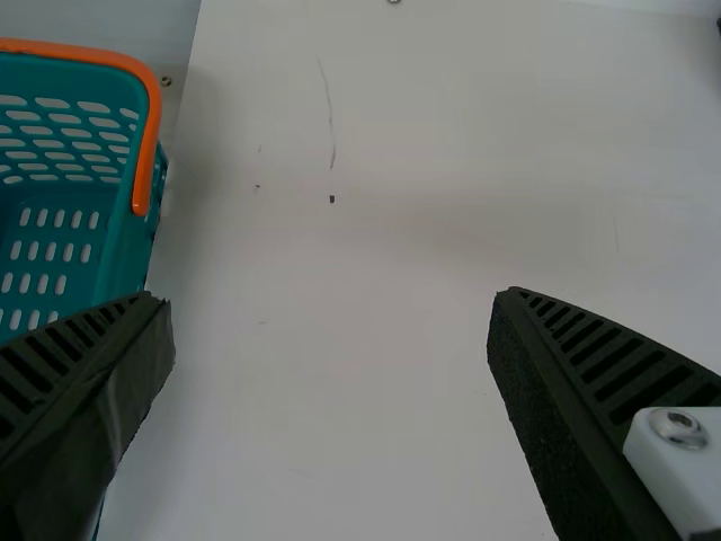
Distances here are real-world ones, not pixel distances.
Say how far pixel 27,369 is from pixel 380,245. Round it. Tell me briefly.
Answer: 27 cm
Say how far pixel 208,223 is from pixel 367,468. Round it. Tell me briefly.
Answer: 21 cm
Say how far pixel 641,167 is from pixel 38,142. Round it. Tell me briefly.
Answer: 54 cm
What's the camera's distance to pixel 523,55? Round it. Tell me briefly.
Answer: The camera is 39 cm from pixel 523,55.
Depth check: which is nearer the camera, pixel 27,369 or pixel 380,245? Tell me briefly.
Answer: Pixel 27,369 sits closer.
What distance is pixel 38,142 from the camera at? Round it. Tell me briefly.
Answer: Roughly 40 cm.
Does pixel 208,223 fall at a range of less than 50 cm from the camera? Return a boolean.
Answer: true
Work out how far pixel 641,167 is from the camera's viewpoint. Round it. Tell me briefly.
Answer: Somewhere near 37 cm.
